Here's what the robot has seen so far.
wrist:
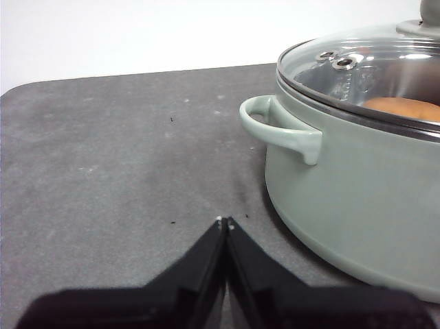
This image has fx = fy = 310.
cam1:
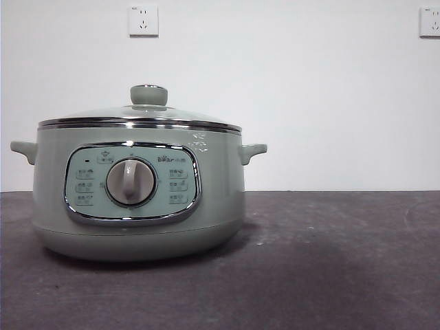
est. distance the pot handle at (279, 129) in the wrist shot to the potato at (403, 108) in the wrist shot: 14.1 cm
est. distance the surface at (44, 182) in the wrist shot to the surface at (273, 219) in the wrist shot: 26.9 cm
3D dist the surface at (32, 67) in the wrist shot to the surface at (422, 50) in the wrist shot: 75.1 cm
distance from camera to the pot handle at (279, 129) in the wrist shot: 19.5 cm
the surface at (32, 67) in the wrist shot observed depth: 70.7 cm
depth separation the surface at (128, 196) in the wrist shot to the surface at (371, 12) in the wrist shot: 41.2 cm
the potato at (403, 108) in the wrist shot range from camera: 26.8 cm
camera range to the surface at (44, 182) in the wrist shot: 36.8 cm
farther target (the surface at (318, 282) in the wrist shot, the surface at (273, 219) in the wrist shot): the surface at (273, 219) in the wrist shot
